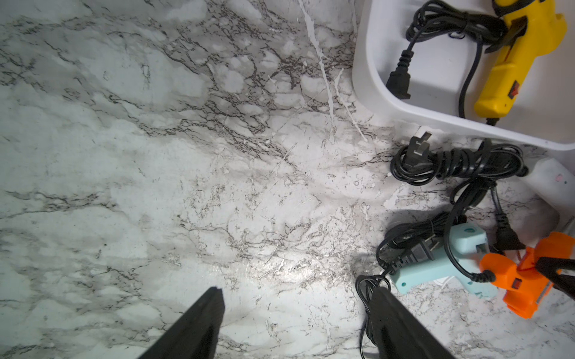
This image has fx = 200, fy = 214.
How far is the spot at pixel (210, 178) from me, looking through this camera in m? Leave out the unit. 0.215
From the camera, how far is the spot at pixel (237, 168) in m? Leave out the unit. 0.216
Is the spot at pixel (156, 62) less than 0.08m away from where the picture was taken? No
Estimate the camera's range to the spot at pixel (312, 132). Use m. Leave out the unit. 0.220
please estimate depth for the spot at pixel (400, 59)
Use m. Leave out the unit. 0.200
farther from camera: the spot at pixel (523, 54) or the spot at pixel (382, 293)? spot at pixel (523, 54)
